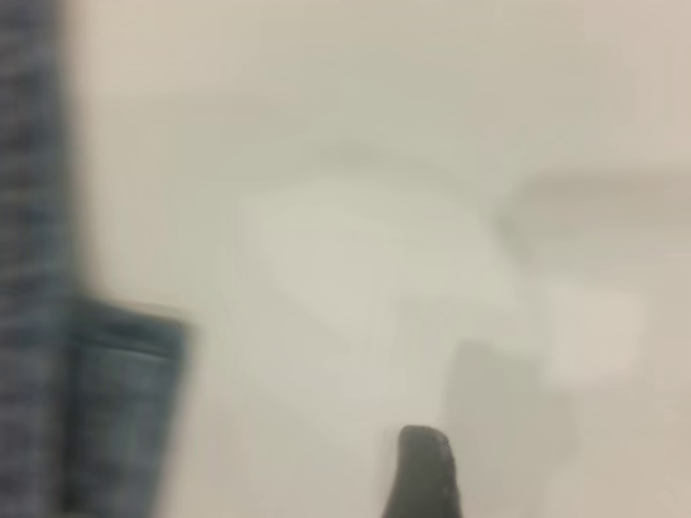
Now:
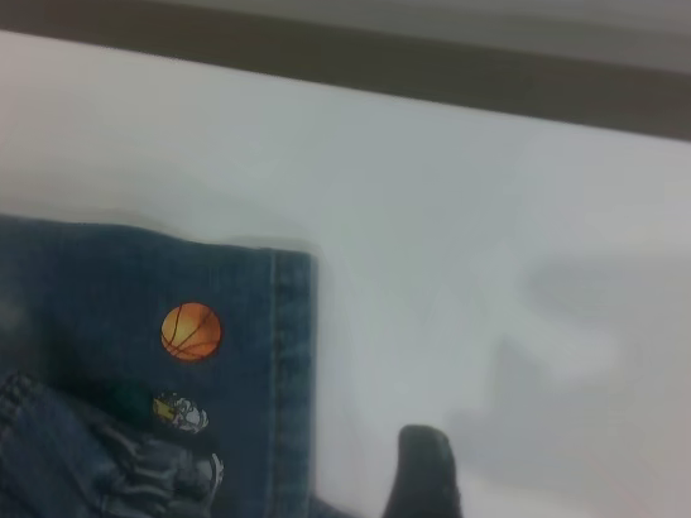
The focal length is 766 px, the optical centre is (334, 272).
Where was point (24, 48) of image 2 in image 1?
out of view
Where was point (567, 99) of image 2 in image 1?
out of view
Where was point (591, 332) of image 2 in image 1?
[689, 314]
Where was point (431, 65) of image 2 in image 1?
out of view
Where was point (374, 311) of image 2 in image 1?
[338, 286]
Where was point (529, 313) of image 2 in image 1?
[587, 285]
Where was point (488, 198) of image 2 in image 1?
[517, 101]
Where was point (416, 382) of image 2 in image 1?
[406, 398]
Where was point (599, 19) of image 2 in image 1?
out of view
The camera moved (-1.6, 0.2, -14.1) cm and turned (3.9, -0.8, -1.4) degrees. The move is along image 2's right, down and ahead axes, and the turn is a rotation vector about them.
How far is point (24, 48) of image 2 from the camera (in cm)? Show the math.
Same point in image 1: out of view, so can't triangulate
Estimated depth ≈ 42.9 cm
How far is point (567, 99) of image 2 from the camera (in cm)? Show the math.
Same point in image 1: out of view, so can't triangulate
Estimated depth ≈ 39.4 cm
